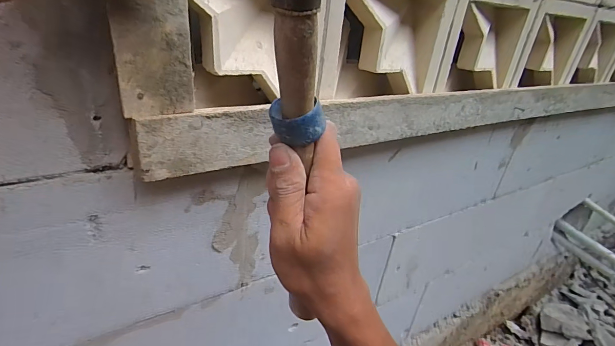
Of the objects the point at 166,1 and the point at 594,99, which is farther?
the point at 594,99

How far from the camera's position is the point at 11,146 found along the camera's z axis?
278 mm

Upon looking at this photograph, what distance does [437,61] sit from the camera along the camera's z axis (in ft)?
1.585

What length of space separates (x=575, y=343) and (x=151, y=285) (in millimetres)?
1325

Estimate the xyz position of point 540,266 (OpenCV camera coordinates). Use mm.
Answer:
(785, 315, 1176)

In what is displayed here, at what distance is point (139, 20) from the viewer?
0.266 metres

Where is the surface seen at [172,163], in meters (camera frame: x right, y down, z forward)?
(-0.121, -0.008, 0.321)

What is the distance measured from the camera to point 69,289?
1.171 feet

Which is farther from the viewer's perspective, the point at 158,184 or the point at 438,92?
the point at 438,92

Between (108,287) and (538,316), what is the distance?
4.425ft

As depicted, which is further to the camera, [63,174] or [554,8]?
[554,8]

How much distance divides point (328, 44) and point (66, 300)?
1.235ft

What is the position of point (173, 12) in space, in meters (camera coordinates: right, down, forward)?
(-0.103, -0.123, 0.276)

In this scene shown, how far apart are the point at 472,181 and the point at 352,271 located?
0.513m

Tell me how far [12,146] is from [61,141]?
32 mm

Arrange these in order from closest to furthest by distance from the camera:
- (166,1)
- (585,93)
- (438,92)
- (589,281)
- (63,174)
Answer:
1. (166,1)
2. (63,174)
3. (438,92)
4. (585,93)
5. (589,281)

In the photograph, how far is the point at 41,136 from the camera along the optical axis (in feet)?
0.930

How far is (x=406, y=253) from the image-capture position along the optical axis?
2.231ft

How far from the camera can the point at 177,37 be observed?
0.285 metres

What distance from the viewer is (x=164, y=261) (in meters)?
0.396

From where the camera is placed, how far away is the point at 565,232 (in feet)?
4.115

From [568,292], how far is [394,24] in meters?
1.390

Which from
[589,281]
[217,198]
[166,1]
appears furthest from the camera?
[589,281]
